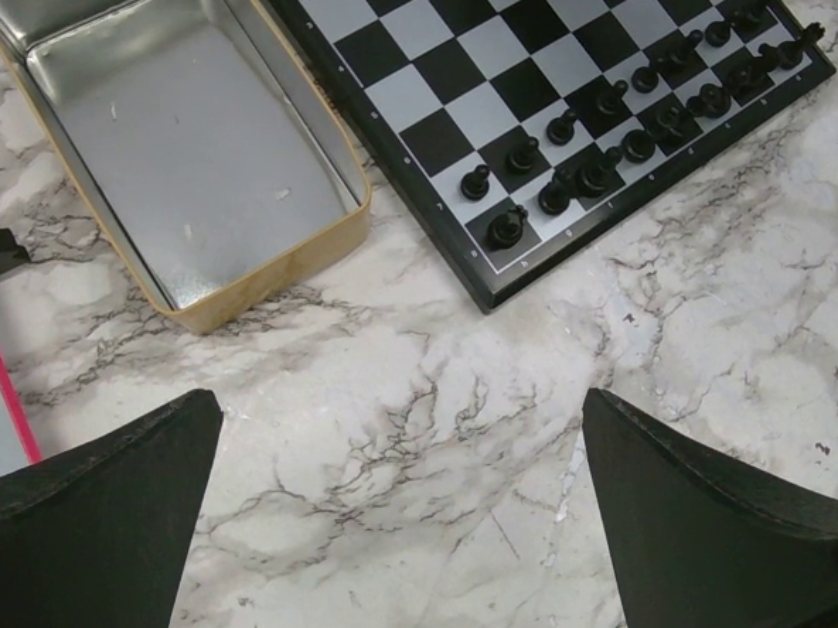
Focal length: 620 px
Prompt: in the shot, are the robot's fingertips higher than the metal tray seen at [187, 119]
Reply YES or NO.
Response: NO

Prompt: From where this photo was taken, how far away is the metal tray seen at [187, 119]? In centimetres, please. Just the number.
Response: 34.1

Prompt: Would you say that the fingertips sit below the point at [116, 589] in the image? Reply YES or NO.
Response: NO

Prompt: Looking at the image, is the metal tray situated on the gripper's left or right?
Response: left

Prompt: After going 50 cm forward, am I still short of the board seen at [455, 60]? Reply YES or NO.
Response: NO

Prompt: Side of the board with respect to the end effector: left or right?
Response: right

